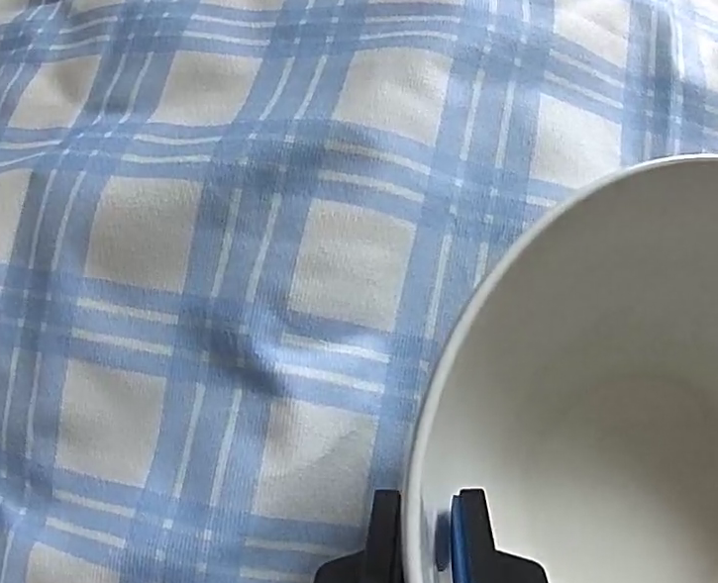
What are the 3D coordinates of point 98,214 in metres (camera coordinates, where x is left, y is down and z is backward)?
(0.071, -0.022, -0.156)

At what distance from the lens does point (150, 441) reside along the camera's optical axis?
14.2cm

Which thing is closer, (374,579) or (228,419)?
(374,579)

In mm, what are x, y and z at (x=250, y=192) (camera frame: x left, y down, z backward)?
(29, -26, -157)

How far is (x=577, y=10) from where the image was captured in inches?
7.16

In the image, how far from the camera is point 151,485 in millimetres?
138

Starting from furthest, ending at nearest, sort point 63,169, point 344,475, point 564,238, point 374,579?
point 63,169 → point 344,475 → point 564,238 → point 374,579

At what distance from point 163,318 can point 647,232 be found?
0.379 feet

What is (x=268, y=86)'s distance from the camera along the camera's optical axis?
169mm

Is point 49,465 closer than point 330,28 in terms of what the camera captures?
Yes

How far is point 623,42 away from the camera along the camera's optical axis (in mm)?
179

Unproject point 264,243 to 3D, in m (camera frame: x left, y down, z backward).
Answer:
(0.024, -0.012, -0.154)

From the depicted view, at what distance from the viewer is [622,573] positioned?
13.6 centimetres

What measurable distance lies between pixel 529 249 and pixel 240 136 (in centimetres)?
9.2

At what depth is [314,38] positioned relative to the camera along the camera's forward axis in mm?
174

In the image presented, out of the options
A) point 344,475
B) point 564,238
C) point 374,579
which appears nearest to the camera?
point 374,579

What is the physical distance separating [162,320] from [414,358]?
64 mm

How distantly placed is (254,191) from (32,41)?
12.2 centimetres

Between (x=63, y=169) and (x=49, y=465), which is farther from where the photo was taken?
(x=63, y=169)

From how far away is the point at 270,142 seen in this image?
161mm

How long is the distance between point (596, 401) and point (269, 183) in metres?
0.101

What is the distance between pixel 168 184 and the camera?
158mm

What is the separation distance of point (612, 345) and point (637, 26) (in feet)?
0.395
